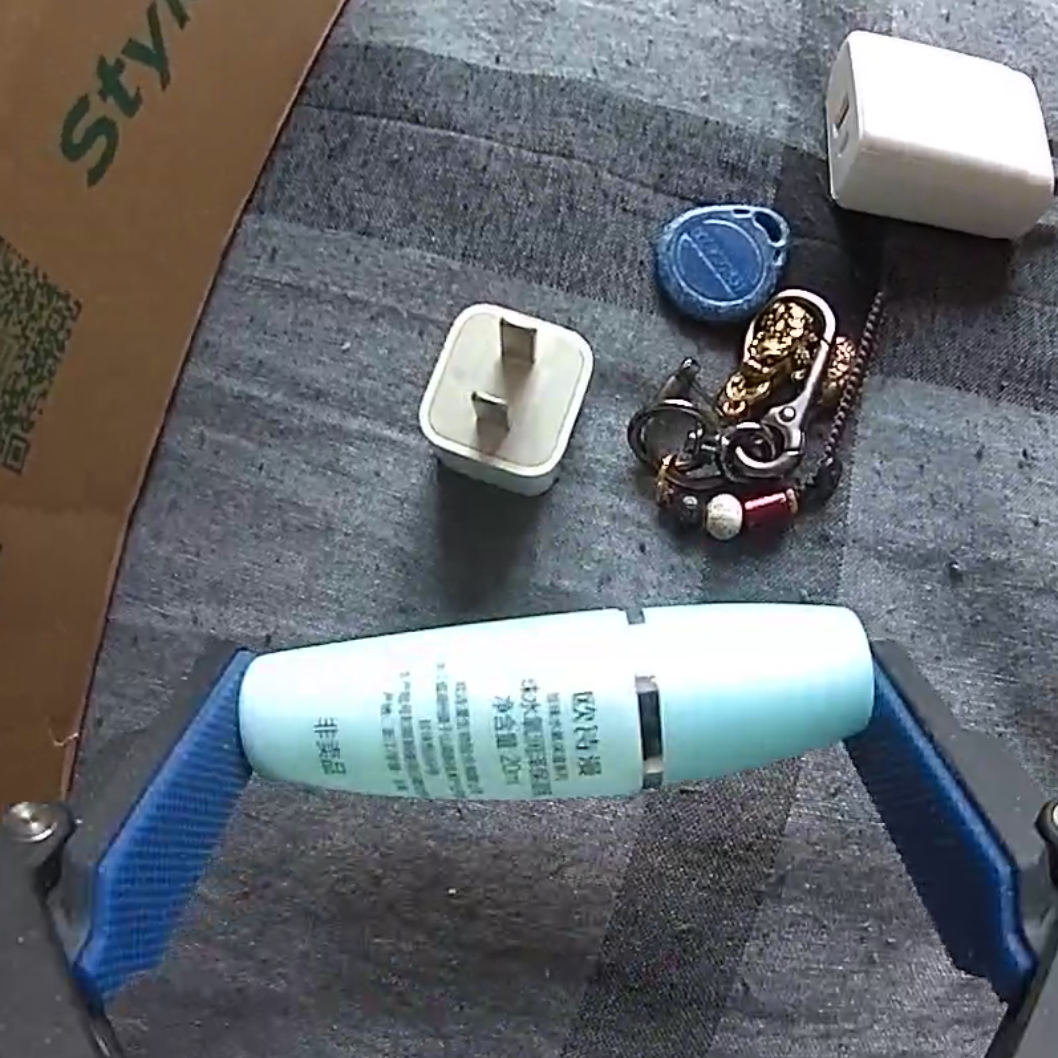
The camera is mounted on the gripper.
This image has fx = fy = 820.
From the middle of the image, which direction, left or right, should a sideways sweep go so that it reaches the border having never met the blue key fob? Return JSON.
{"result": "left"}

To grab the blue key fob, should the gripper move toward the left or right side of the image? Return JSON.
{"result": "right"}

